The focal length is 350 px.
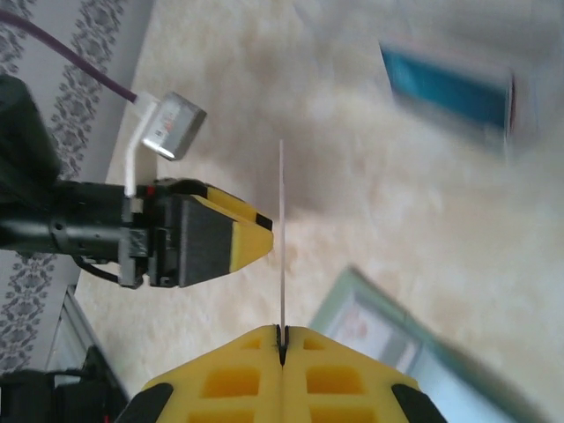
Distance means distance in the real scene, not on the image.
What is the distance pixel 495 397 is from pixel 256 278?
212mm

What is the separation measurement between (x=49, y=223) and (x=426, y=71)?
0.867 feet

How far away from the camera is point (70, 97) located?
653 mm

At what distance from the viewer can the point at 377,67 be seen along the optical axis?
28.2 centimetres

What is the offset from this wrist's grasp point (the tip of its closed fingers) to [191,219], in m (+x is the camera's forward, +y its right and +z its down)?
(0.129, -0.059, -0.032)

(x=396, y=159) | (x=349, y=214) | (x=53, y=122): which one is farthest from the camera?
(x=53, y=122)

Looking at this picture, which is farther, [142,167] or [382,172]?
[382,172]

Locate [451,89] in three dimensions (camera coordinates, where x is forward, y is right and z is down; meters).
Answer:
(0.200, 0.099, -0.073)

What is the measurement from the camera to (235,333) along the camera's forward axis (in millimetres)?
349

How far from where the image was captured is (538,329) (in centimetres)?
18.3

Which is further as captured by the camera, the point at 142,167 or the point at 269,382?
the point at 142,167

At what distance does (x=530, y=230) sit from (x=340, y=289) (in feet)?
0.429

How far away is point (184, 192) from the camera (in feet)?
0.912

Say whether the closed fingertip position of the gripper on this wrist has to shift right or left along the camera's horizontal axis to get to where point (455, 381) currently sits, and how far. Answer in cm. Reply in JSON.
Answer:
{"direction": "right", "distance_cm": 9.8}

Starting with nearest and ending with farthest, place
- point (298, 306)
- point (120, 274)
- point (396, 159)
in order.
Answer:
point (120, 274) < point (396, 159) < point (298, 306)

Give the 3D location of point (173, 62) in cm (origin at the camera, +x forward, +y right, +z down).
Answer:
(55.5, -17.6, -24.7)

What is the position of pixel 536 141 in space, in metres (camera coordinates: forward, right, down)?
(0.198, 0.147, -0.043)

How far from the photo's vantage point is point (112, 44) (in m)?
0.674

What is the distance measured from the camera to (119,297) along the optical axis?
1.811 ft

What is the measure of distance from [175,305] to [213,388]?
392 millimetres

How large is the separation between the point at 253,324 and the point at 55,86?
59.9 cm

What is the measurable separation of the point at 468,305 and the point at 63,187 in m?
0.282

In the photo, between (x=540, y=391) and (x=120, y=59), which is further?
(x=120, y=59)

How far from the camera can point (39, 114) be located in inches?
8.32

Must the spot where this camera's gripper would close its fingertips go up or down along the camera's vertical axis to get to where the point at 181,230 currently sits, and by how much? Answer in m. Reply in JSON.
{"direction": "up", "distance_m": 0.026}

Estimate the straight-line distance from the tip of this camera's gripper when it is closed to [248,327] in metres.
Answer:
0.258

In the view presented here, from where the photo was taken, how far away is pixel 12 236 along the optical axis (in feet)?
0.785
